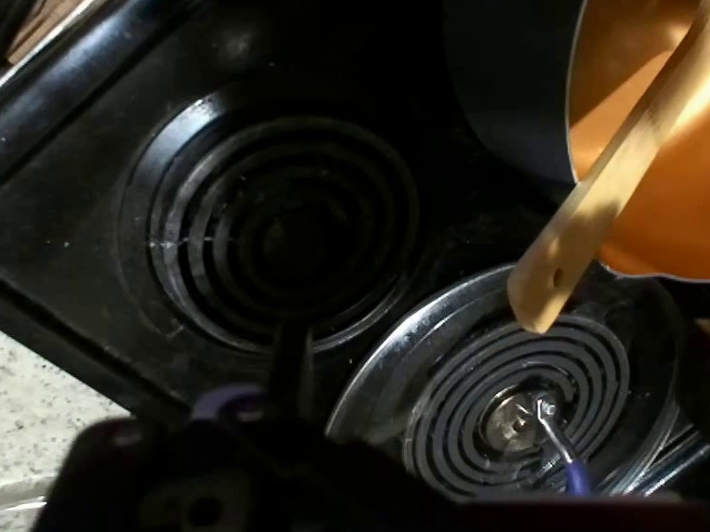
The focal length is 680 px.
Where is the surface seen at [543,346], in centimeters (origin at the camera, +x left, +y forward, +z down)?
(-13.1, 47.3, 5.6)

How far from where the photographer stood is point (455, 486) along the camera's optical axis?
0.515m

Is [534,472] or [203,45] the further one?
[534,472]

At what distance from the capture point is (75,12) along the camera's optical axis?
318mm

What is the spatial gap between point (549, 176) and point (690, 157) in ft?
0.549

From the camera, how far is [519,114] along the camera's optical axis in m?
0.281

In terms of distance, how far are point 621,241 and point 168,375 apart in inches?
10.21

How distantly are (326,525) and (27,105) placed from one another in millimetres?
279

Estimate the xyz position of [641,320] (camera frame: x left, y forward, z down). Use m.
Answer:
(-0.210, 0.496, 0.040)

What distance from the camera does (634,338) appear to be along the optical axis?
0.503 m

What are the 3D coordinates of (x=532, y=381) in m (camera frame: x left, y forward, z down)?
(-0.127, 0.489, 0.083)

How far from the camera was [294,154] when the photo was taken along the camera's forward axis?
350 millimetres

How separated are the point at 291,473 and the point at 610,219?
218 mm

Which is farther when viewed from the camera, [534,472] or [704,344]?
[534,472]

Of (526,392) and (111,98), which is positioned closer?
(111,98)

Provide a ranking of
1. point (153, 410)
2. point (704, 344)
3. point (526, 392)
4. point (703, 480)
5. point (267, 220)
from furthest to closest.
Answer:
point (703, 480) → point (526, 392) → point (153, 410) → point (267, 220) → point (704, 344)

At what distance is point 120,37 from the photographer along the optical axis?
0.994 feet

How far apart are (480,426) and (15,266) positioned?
1.065ft

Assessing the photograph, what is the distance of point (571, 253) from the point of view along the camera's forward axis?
25.6cm

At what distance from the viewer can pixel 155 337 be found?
1.264 feet

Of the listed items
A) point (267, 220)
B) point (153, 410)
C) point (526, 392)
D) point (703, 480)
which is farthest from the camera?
point (703, 480)

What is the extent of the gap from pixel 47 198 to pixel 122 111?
5.6 cm

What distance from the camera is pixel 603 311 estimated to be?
0.478 metres
